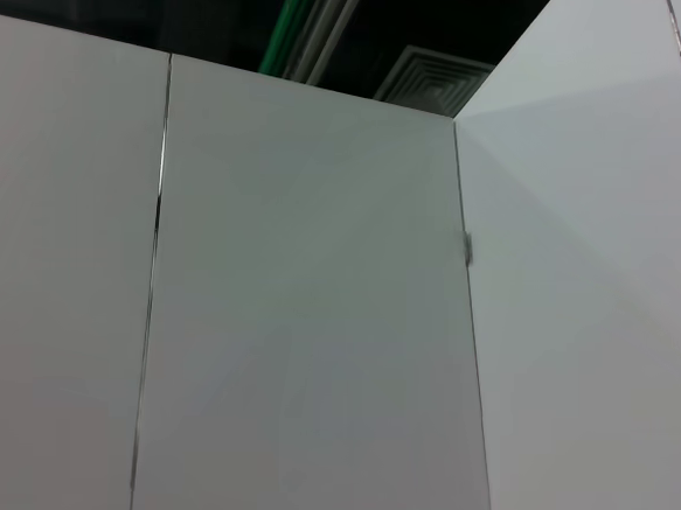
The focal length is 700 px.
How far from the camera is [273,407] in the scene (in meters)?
0.732

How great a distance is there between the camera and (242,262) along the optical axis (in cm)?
78.1

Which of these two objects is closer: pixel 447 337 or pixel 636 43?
pixel 636 43

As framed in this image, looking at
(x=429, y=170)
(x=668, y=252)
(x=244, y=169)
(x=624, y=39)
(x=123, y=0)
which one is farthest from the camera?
(x=123, y=0)

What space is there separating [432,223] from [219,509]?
1.446ft

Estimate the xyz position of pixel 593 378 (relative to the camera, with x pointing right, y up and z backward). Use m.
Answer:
(0.237, -0.116, -0.668)

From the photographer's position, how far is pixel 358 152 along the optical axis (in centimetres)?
91.2

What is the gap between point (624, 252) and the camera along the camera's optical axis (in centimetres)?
64.7

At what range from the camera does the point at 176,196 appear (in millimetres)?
780

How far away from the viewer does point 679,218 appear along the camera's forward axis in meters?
0.590

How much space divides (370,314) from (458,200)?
0.228 metres

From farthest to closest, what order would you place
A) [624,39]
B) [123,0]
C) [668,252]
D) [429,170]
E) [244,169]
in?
[123,0], [429,170], [244,169], [624,39], [668,252]

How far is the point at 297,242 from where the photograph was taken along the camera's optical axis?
2.695 ft

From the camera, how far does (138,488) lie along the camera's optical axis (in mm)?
650

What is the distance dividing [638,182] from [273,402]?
0.411 meters

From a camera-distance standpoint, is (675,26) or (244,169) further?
(244,169)

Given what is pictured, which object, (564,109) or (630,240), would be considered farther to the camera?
(564,109)

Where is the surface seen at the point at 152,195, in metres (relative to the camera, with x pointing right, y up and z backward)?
(-0.204, 0.065, -0.769)

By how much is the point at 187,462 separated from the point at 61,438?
0.116m

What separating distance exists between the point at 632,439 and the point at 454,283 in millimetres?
324

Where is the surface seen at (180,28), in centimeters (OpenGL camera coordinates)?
(-68.5, 97.1, -304.0)

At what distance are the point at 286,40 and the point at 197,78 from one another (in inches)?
79.62

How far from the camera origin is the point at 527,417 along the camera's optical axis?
2.491ft
